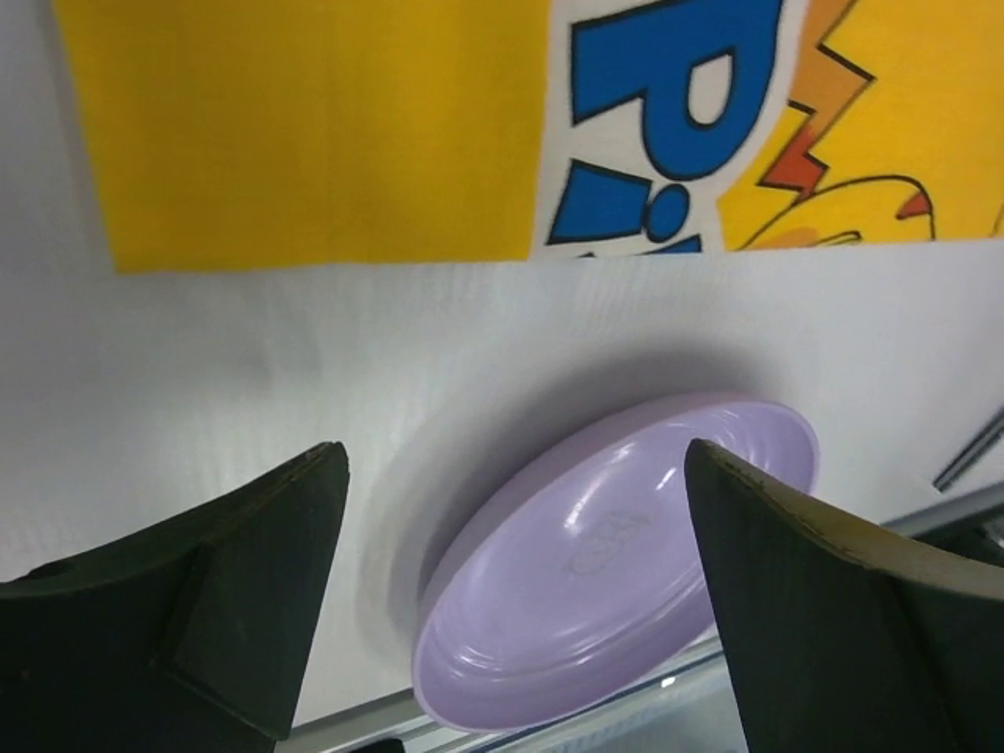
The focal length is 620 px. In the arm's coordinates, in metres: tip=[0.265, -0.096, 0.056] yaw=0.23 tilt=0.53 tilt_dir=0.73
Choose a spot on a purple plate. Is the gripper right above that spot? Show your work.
Purple plate: pixel (567, 592)
Spot straight below the gripper: (446, 365)
Gap right in the image ~ 0.050 m
Gap up in the image ~ -0.149 m
Image right, in the arm's axes = (cos(yaw), sin(yaw)) = (cos(0.23), sin(0.23)) = (0.974, 0.228)
Image up, in the arm's axes = (-sin(yaw), cos(yaw)) = (-0.228, 0.974)
Move = gap right * image right + gap up * image up = 0.050 * (0.974, 0.228) + (-0.149) * (-0.228, 0.974) = (0.083, -0.134) m
Goal = tip + move = (0.265, -0.096) + (0.083, -0.134) = (0.348, -0.230) m
Length of the move = sqrt(0.083**2 + (-0.134)**2) = 0.158 m
Lined up (within 0.02 m)? 0.158 >= 0.02, so no
